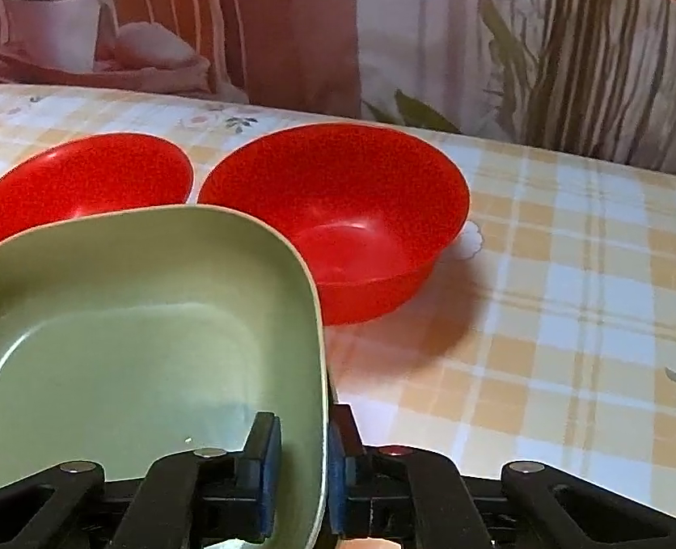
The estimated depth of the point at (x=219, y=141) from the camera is 0.401 metres.
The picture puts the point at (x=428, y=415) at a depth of 0.237 metres.
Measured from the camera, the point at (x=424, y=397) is 0.244 metres away.
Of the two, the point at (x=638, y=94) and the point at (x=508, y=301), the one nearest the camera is the point at (x=508, y=301).
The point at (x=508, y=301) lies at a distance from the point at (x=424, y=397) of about 0.070 metres.
